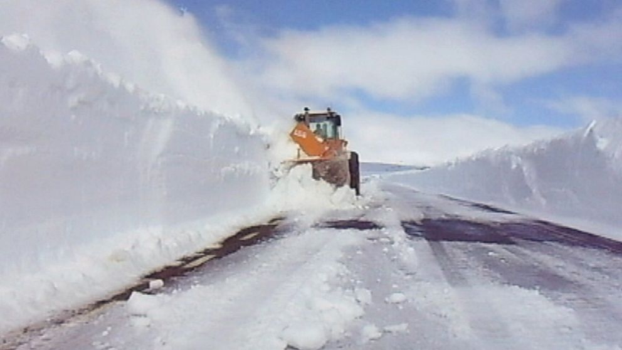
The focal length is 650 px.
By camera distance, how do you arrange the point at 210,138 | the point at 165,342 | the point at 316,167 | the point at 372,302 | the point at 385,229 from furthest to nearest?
1. the point at 316,167
2. the point at 210,138
3. the point at 385,229
4. the point at 372,302
5. the point at 165,342

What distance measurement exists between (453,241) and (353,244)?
180 cm

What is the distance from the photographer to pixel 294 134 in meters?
19.7

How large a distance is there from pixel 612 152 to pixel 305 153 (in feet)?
28.8

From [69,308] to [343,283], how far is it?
2374 millimetres

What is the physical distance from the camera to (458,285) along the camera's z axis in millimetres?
6164

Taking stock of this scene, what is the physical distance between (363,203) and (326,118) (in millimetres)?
4250

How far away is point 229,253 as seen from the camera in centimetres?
854

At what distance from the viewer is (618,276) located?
6.93 m

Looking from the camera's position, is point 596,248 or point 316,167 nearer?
point 596,248

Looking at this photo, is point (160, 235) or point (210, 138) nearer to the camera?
point (160, 235)

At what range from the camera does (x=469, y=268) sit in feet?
23.7

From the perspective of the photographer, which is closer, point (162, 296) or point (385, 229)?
point (162, 296)

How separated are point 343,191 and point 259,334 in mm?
14627

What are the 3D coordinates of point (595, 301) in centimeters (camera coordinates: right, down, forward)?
(247, 109, 562)

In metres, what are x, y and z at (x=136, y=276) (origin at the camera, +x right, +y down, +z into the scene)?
(-1.84, 1.07, 6.83)

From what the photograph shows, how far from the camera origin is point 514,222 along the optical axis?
46.0 ft

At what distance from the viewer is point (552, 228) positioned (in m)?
13.0

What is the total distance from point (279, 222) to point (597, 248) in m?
6.05

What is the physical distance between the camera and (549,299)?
5598mm

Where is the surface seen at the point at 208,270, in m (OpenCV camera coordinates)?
(-1.12, 1.05, 7.11)

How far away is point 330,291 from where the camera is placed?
5.53 m

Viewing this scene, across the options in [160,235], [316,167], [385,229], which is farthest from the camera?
[316,167]
